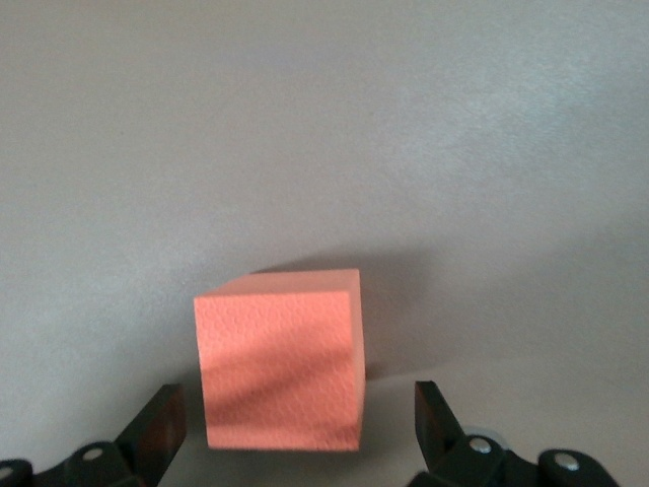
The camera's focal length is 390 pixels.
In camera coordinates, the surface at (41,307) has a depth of 0.221 metres.
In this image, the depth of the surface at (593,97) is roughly 0.176 metres.
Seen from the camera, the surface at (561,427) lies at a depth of 0.188 metres.
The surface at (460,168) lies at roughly 0.186 metres from the camera.
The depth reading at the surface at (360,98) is 0.190 metres.
